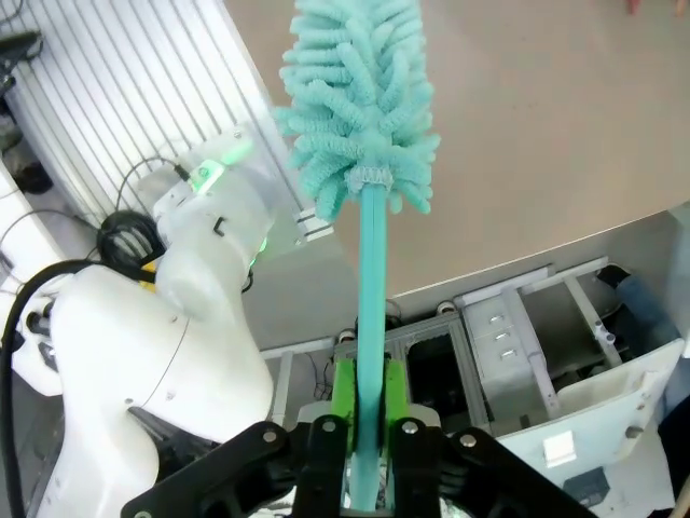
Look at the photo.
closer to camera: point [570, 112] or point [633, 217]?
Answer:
Point [570, 112].
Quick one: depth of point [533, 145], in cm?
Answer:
42.0 cm.
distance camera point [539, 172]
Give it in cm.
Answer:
44.1 cm.
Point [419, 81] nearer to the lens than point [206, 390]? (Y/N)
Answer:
Y.
